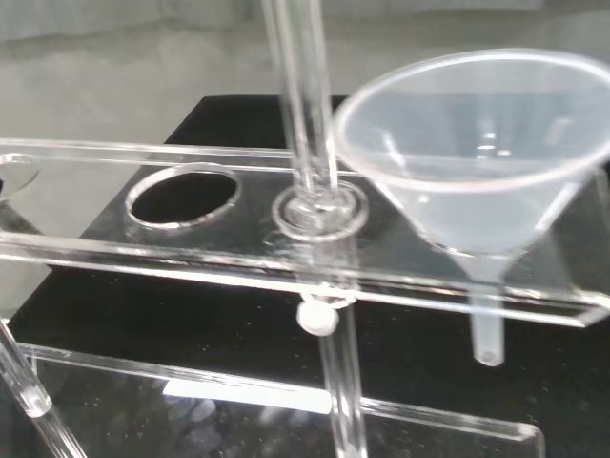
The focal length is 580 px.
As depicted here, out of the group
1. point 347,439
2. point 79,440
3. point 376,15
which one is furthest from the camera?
point 376,15

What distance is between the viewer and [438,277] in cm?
18.4

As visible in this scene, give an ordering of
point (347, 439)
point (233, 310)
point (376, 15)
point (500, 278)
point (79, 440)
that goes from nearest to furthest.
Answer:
point (500, 278) < point (347, 439) < point (79, 440) < point (233, 310) < point (376, 15)

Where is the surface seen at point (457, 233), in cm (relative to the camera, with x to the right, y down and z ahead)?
(4.5, 0.1, 17.6)

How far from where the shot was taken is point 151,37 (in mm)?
1038

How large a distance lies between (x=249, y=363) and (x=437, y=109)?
25.8 cm

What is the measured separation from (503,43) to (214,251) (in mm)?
980

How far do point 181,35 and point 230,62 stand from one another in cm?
9.7

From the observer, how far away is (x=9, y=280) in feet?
1.671

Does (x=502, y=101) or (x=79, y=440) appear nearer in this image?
(x=502, y=101)

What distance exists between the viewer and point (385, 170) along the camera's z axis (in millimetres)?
181

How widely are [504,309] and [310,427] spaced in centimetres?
21.0

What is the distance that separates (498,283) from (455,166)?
42 millimetres

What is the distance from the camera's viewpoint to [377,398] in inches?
14.60

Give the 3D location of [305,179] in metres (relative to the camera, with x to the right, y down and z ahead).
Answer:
(-0.001, -0.018, 0.210)

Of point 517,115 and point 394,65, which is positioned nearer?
point 517,115

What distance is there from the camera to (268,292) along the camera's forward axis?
18.14 inches

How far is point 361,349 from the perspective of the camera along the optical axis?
40.5 centimetres

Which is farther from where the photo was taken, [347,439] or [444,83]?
[347,439]

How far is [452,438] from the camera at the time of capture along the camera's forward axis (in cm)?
34.0

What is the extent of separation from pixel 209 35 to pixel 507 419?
2.901ft

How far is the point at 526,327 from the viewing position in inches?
15.94

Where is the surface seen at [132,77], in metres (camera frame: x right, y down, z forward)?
(-0.322, -0.281, 1.082)
